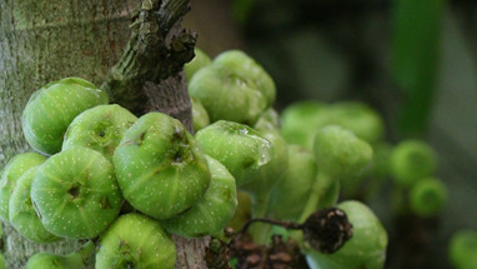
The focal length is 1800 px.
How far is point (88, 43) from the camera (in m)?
0.53
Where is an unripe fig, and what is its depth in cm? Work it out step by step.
Pixel: (160, 165)
Edge pixels: (141, 116), (177, 213)
Size in the image = sqrt((177 - 141)**2 + (213 - 116)**2) = 103 px
Real size ~ 2.7 cm
Distance = focal length * real size / size in the image = 1800 * 2.7 / 103 = 47.2 cm
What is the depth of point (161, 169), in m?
0.47
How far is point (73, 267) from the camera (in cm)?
52.5
